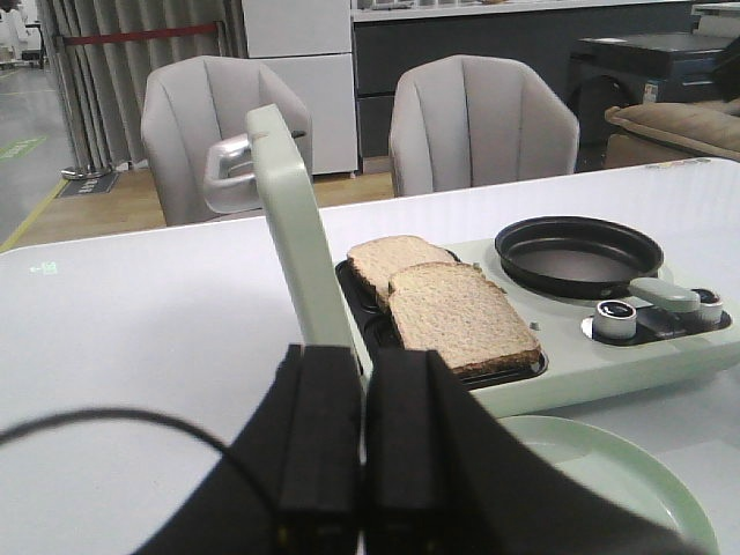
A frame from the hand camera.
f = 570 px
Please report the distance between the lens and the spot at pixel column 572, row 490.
69 millimetres.

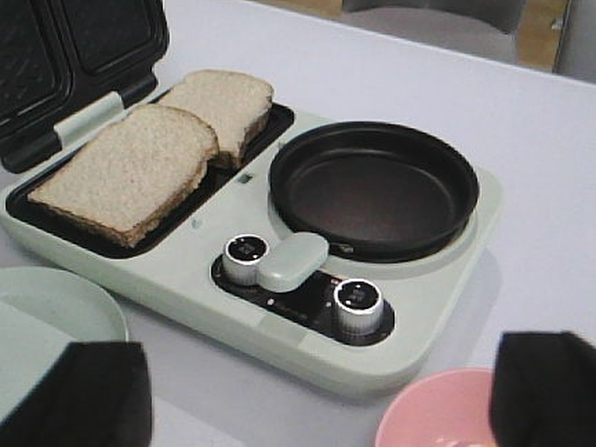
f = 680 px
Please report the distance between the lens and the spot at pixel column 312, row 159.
577 millimetres.

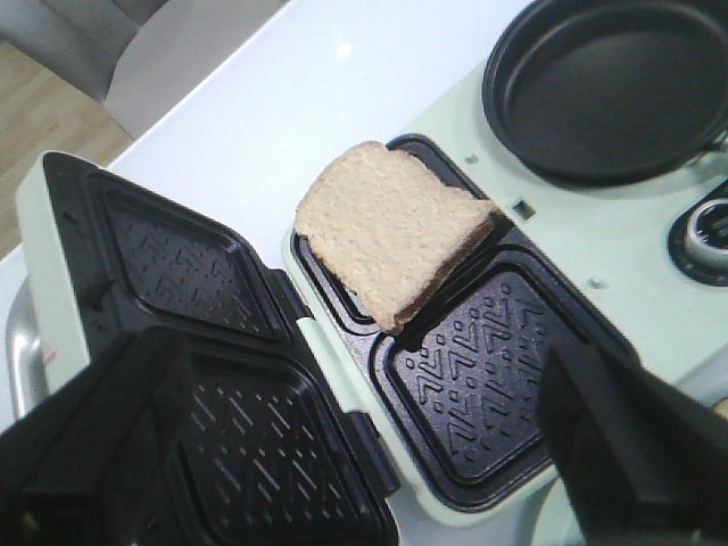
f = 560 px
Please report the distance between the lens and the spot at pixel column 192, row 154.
627 millimetres.

